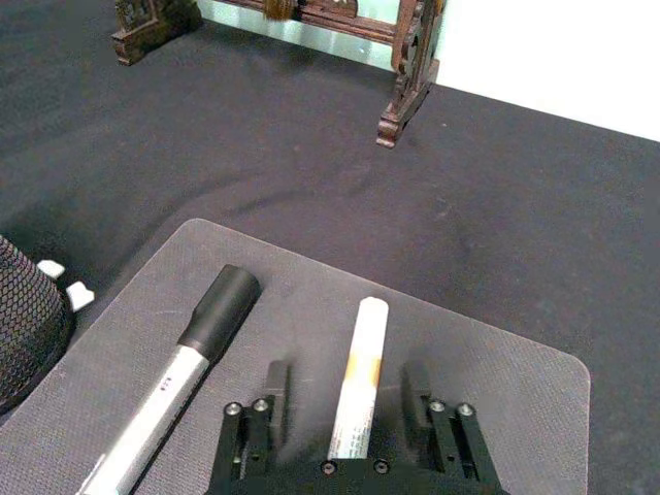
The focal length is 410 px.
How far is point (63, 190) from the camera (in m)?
0.261
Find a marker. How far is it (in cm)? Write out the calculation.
Location: (364, 340)
Edge pixels: (344, 376), (378, 383)
Apparent size = √((378 - 344)² + (383 - 376)²) = 35 px
Actual size ≈ 1.5 cm
Distance = focal length × actual size / apparent size = 410 × 1.5 / 35 = 17.6 cm
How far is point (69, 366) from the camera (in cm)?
18.7
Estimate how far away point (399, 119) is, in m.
0.280
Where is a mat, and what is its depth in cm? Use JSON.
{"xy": [495, 350], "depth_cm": 19.4}
